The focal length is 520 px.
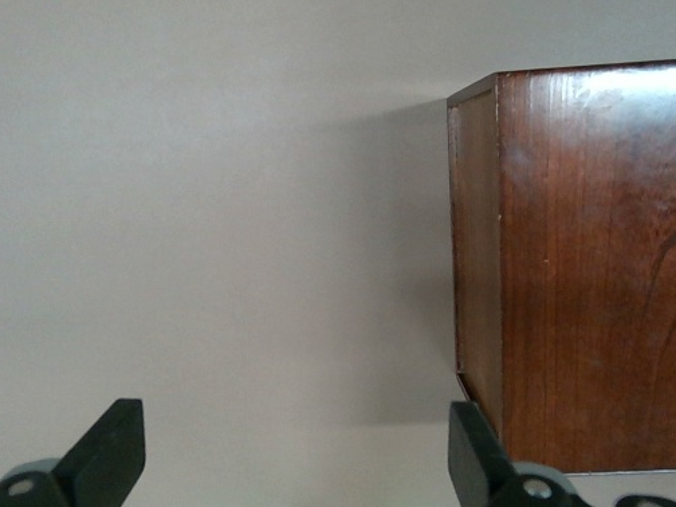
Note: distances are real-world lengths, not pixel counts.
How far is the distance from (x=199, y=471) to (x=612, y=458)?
50.6 cm

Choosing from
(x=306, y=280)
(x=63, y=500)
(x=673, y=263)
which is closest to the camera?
(x=63, y=500)

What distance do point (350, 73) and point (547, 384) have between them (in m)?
0.392

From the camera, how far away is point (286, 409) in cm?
68.4

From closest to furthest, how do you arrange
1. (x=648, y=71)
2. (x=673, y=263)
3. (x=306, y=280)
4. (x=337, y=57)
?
1. (x=648, y=71)
2. (x=673, y=263)
3. (x=337, y=57)
4. (x=306, y=280)

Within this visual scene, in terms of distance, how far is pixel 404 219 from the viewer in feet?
2.072

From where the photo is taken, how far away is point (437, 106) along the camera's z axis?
1.984 ft

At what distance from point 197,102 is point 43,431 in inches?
19.21

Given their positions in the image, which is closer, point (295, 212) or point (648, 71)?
point (648, 71)

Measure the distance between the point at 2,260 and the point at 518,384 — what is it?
2.067 feet

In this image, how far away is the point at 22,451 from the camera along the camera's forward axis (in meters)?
0.707

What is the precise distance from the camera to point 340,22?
0.589 metres

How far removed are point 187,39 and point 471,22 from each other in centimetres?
33.1

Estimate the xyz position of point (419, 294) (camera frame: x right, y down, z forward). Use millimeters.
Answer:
(100, 50, 649)

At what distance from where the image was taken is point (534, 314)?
432mm

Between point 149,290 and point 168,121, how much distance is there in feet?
0.701

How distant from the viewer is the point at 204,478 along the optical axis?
70.8 cm

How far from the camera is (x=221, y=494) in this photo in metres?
0.711

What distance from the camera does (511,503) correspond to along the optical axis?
0.345 ft

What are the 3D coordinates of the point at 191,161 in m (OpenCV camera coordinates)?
(-0.179, -0.112, 0.626)

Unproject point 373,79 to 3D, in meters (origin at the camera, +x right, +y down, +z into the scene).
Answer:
(0.042, -0.203, 0.601)

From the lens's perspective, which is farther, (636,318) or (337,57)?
(337,57)

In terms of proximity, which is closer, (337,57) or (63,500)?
(63,500)
